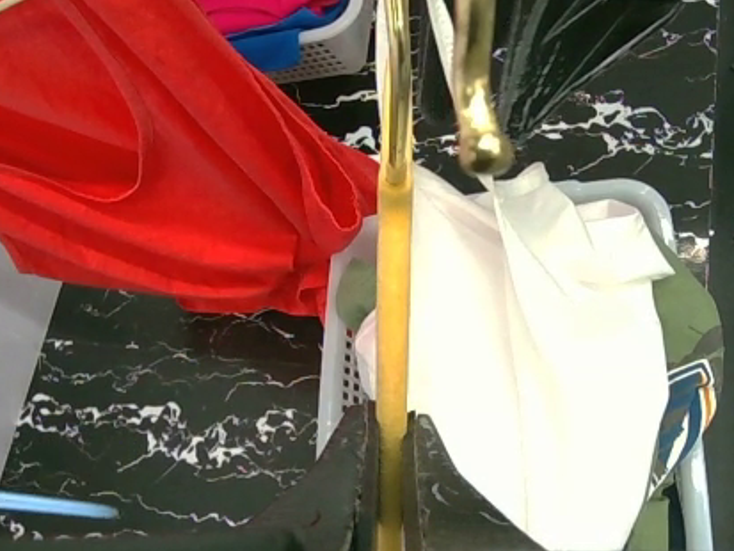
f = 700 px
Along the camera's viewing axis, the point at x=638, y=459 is 33.4 centimetres out.
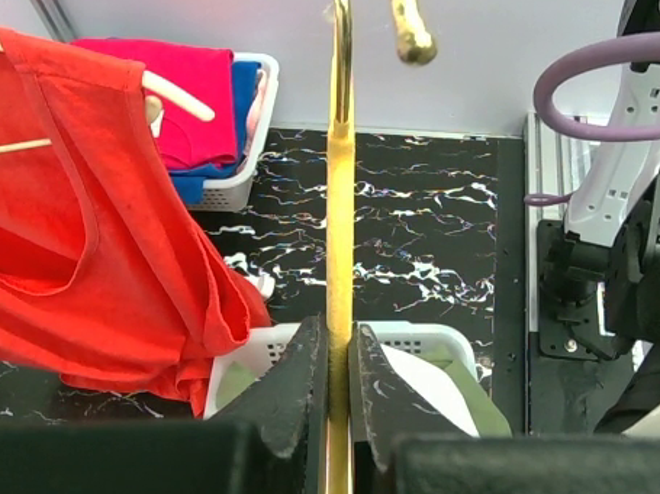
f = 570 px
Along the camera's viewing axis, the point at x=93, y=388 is 69.3 centimetres out.
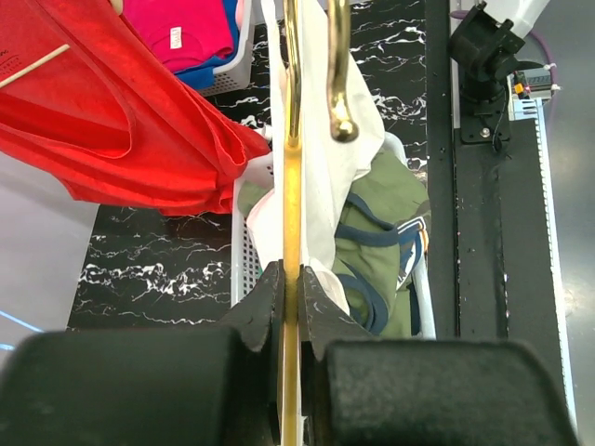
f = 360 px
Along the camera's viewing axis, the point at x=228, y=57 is 70.3 centimetres out.
